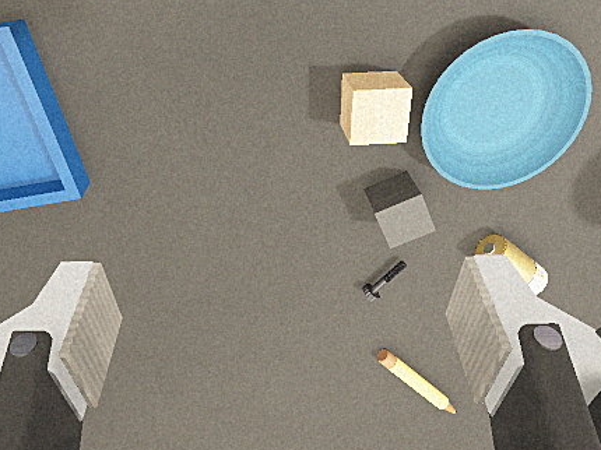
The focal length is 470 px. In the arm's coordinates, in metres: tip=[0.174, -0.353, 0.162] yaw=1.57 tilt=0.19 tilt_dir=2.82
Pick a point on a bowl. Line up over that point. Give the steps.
Bowl: at (506, 109)
Spot straight below the gripper: (258, 59)
Gap right in the picture ≈ 0.155 m
Gap up in the picture ≈ -0.037 m
Picture right, in the arm's axes = (cos(yaw), sin(yaw)) = (cos(1.57), sin(1.57)) = (0.001, 1.000)
Picture up, in the arm's axes = (-sin(yaw), cos(yaw)) = (-1.000, 0.001)
Move = gap right × picture right + gap up × picture up = 0.155 × (0.001, 1.000) + (-0.037) × (-1.000, 0.001) = (0.037, 0.155) m
New position = tip + move = (0.174, -0.353) + (0.037, 0.155) = (0.211, -0.198) m
Distance to move = √(0.037² + 0.155²) = 0.159 m
Lined up to begin with (within 0.02 m)? 0.159 ≥ 0.02, so no
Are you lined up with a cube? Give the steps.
Cube: at (375, 108)
Spot straight below the gripper: (258, 59)
Gap right in the picture ≈ 0.063 m
Gap up in the picture ≈ -0.021 m
Picture right, in the arm's axes = (cos(yaw), sin(yaw)) = (cos(1.57), sin(1.57)) = (0.001, 1.000)
Picture up, in the arm's axes = (-sin(yaw), cos(yaw)) = (-1.000, 0.001)
Move = gap right × picture right + gap up × picture up = 0.063 × (0.001, 1.000) + (-0.021) × (-1.000, 0.001) = (0.021, 0.063) m
New position = tip + move = (0.174, -0.353) + (0.021, 0.063) = (0.195, -0.290) m
Distance to move = √(0.021² + 0.063²) = 0.066 m
Lined up (within 0.02 m)? 0.066 ≥ 0.02, so no
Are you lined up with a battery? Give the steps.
Battery: at (517, 257)
Spot straight below the gripper: (258, 59)
Gap right in the picture ≈ 0.177 m
Gap up in the picture ≈ -0.142 m
Picture right, in the arm's axes = (cos(yaw), sin(yaw)) = (cos(1.57), sin(1.57)) = (0.001, 1.000)
Picture up, in the arm's axes = (-sin(yaw), cos(yaw)) = (-1.000, 0.001)
Move = gap right × picture right + gap up × picture up = 0.177 × (0.001, 1.000) + (-0.142) × (-1.000, 0.001) = (0.142, 0.177) m
New position = tip + move = (0.174, -0.353) + (0.142, 0.177) = (0.316, -0.176) m
Distance to move = √(0.142² + 0.177²) = 0.227 m
Lined up (within 0.02 m)? 0.227 ≥ 0.02, so no
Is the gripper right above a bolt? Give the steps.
Bolt: at (385, 280)
Spot straight below the gripper: (258, 59)
Gap right in the picture ≈ 0.088 m
Gap up in the picture ≈ -0.168 m
Picture right, in the arm's axes = (cos(yaw), sin(yaw)) = (cos(1.57), sin(1.57)) = (0.001, 1.000)
Picture up, in the arm's axes = (-sin(yaw), cos(yaw)) = (-1.000, 0.001)
Move = gap right × picture right + gap up × picture up = 0.088 × (0.001, 1.000) + (-0.168) × (-1.000, 0.001) = (0.168, 0.088) m
New position = tip + move = (0.174, -0.353) + (0.168, 0.088) = (0.342, -0.265) m
Distance to move = √(0.168² + 0.088²) = 0.190 m
Lined up (within 0.02 m)? 0.190 ≥ 0.02, so no
